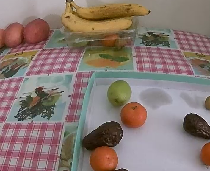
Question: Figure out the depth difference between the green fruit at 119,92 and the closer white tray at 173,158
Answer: 2.1 inches

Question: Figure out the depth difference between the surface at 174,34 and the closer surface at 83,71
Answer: 5.2 inches

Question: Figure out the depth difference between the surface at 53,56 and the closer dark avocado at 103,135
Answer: 8.0 inches

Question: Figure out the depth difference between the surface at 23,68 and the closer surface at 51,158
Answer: 6.7 inches

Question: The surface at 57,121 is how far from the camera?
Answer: 11.4 inches

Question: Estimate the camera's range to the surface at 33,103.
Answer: 13.0 inches

